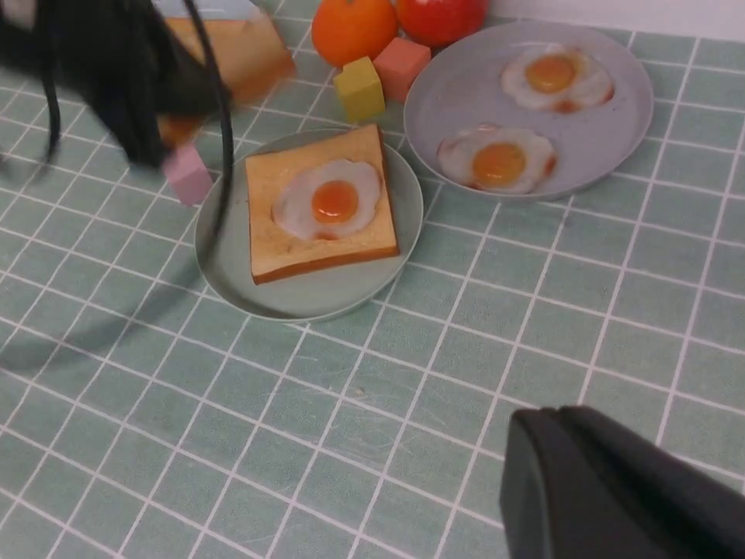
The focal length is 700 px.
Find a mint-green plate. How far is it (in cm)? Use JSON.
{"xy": [299, 303], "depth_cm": 55.9}
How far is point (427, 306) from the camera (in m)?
0.530
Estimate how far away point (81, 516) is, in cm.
52.2
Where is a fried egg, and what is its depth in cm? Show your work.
Location: (334, 199)
Edge pixels: (276, 202), (379, 197)
Size in the image = √((379 - 276)² + (202 - 197)²) = 103 px
Real size ≈ 8.3 cm
Depth = focal length × real size / size in the image = 700 × 8.3 / 103 = 56.4 cm
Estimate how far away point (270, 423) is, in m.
0.517
